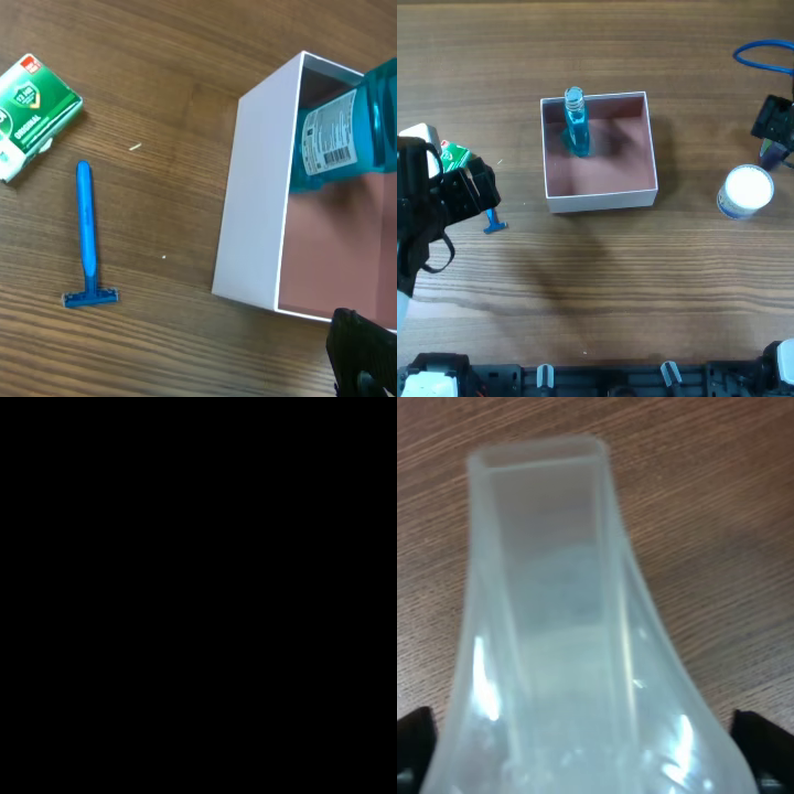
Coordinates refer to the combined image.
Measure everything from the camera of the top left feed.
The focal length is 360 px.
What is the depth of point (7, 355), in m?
0.26
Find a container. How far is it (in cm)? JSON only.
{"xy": [247, 210], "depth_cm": 28.6}
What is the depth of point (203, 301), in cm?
31.2
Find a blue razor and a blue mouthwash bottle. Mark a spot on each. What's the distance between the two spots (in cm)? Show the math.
Blue razor: at (89, 238), depth ≈ 27.7 cm
Blue mouthwash bottle: at (356, 126), depth ≈ 26.1 cm
Offset in the image plane ≈ 21.6 cm
Depth offset = 27.7 − 26.1 = 1.6 cm
Distance = √(offset in the image plane² + depth offset²) = √(21.6² + 1.6²) = 21.7 cm
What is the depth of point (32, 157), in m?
0.27
